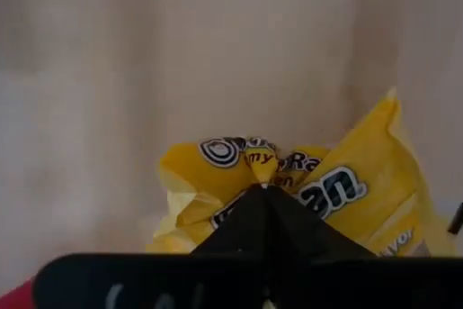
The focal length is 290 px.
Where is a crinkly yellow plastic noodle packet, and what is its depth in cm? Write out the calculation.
Position in the image: (356, 182)
Edge pixels: (160, 174), (421, 174)
Size in the image = 421 − 160 = 261 px
Real size ≈ 10.0 cm
Depth = focal length × real size / size in the image = 290 × 10.0 / 261 = 11.1 cm
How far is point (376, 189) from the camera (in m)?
0.11
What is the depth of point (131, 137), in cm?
17.4
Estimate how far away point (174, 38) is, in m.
0.15
